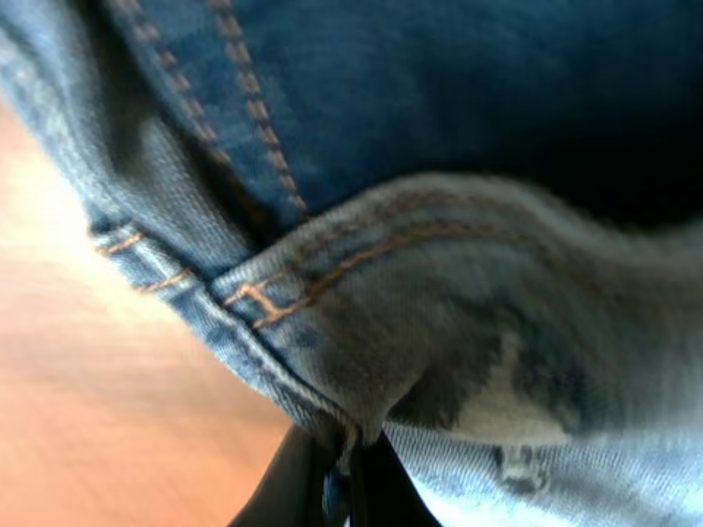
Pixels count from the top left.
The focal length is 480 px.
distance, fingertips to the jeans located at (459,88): 7 centimeters
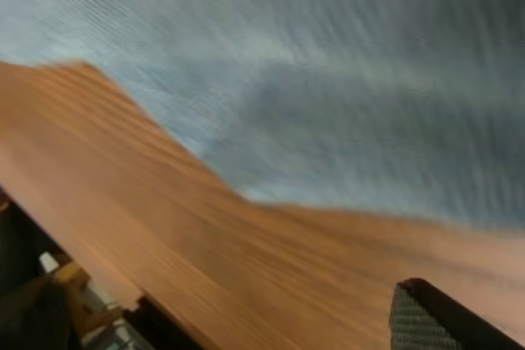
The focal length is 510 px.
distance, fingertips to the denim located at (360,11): 7 centimeters
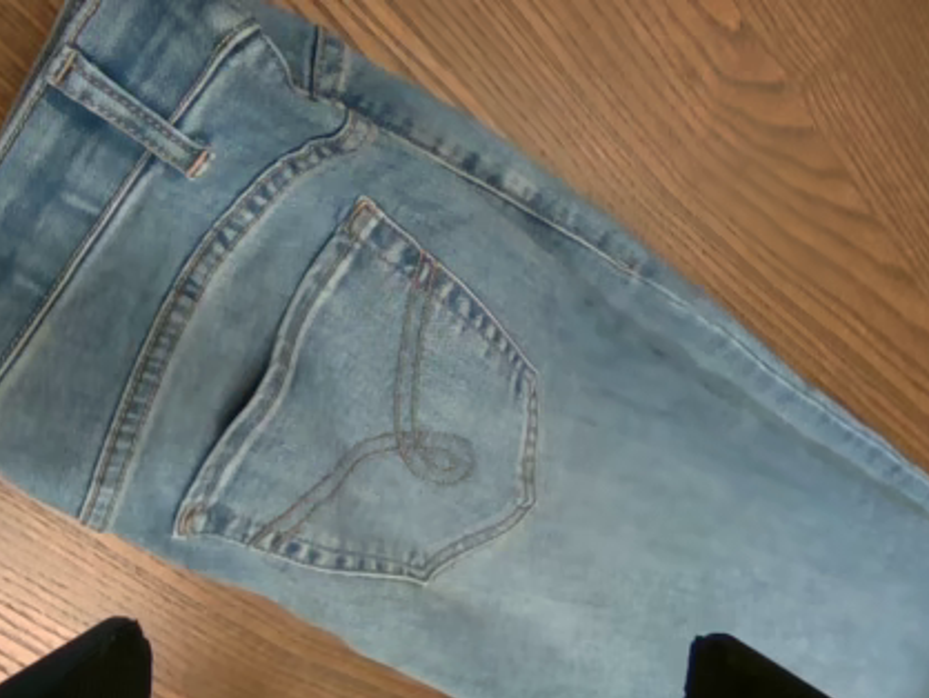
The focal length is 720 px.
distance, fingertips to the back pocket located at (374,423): 21 centimeters
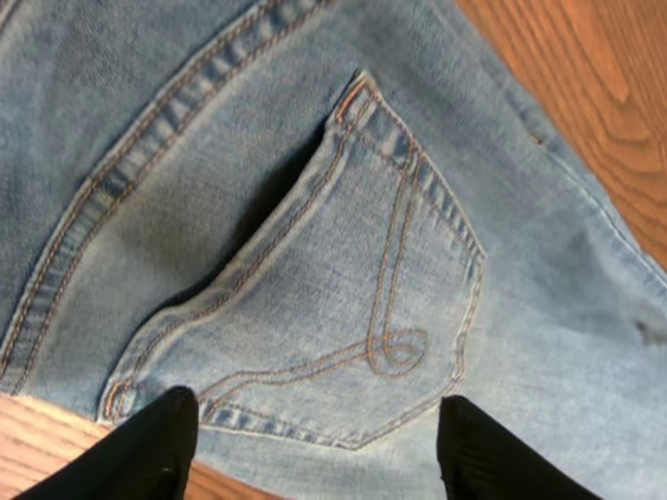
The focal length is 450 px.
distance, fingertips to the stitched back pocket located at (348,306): 14 centimeters
